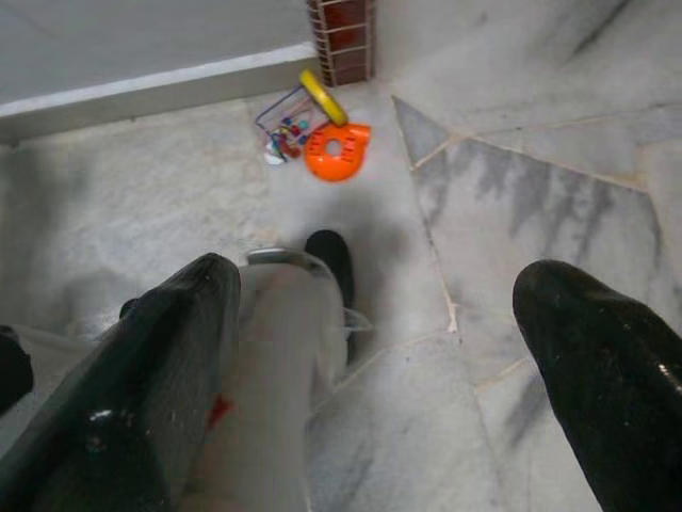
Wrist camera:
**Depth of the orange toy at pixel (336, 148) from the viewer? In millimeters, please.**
623 millimeters

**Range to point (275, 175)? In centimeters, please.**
65.0 centimeters

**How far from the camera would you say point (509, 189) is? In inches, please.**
25.0 inches

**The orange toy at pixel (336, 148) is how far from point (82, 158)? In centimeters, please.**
39.6 centimeters

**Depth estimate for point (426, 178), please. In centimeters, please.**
64.0 centimeters

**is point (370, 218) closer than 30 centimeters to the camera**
No

